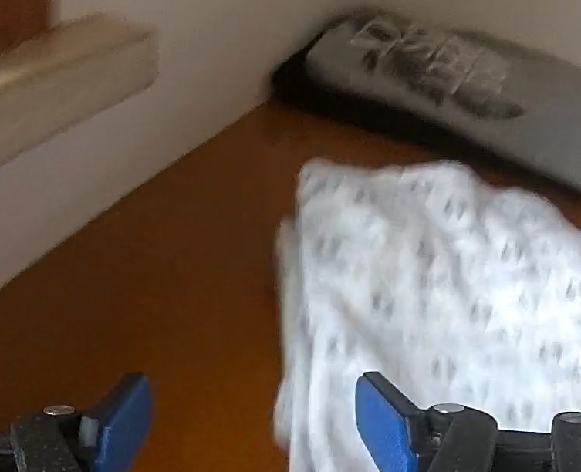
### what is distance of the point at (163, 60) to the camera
31.5 cm

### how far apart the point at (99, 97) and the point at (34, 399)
12.2 cm

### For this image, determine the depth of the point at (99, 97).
21.3 cm

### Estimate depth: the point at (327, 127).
47.1 cm

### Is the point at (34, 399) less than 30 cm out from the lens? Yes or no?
yes

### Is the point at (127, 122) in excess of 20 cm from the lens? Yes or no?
yes

